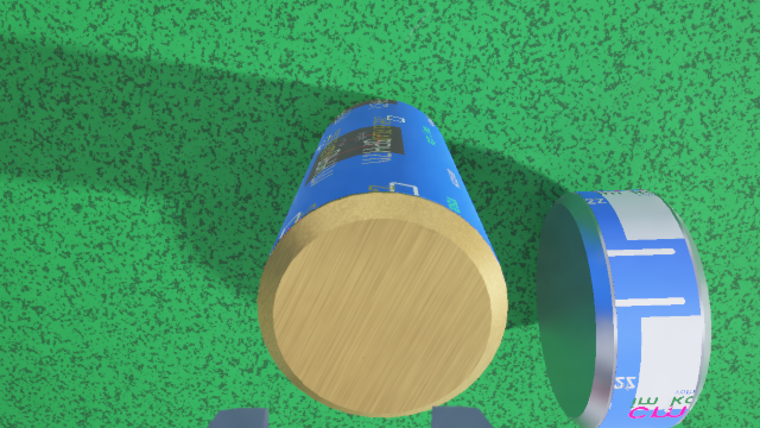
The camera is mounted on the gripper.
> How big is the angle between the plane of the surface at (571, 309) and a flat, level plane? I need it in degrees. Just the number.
90
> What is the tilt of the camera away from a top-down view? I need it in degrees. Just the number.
19
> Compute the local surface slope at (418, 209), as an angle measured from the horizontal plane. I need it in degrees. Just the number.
45
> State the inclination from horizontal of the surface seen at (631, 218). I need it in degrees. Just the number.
70
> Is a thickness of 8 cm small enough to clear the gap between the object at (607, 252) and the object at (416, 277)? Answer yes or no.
No.
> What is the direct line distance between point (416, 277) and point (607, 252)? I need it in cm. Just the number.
9
